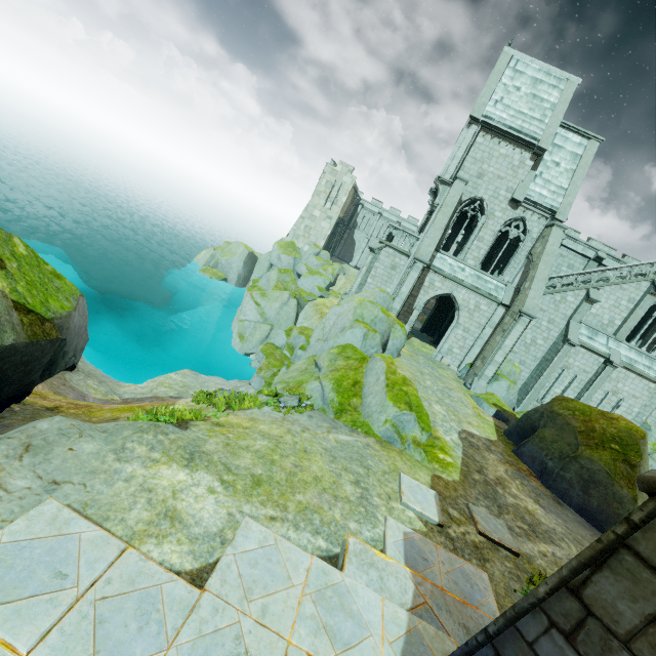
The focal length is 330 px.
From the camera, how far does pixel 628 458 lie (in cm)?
1218

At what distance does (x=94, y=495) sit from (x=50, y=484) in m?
0.54

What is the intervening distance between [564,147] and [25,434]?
1230 inches

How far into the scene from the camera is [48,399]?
9.85 m

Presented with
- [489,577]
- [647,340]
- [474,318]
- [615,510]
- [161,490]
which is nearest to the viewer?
[161,490]

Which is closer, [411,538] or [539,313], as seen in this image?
[411,538]

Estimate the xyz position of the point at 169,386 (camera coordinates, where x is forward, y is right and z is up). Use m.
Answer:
(18.03, -8.71, -3.24)

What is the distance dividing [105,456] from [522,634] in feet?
18.6

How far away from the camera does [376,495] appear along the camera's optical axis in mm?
7074

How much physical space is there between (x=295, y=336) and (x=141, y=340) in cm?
1351

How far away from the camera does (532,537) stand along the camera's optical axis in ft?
28.8

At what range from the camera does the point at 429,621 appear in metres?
4.75

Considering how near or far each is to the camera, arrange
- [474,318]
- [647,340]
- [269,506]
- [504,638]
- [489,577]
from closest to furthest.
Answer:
[504,638], [269,506], [489,577], [474,318], [647,340]

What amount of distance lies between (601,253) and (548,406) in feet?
55.3

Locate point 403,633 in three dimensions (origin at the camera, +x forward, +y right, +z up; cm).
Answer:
(441, 101, -411)

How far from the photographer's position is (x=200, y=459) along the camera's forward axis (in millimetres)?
5773

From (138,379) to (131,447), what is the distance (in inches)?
674

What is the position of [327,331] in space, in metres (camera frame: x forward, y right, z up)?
(18.94, -0.03, -0.21)

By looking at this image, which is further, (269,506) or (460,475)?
(460,475)

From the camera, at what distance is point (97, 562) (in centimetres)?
363

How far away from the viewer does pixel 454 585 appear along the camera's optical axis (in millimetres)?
5734

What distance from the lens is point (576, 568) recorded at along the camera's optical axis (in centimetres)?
297

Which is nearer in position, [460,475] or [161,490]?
[161,490]
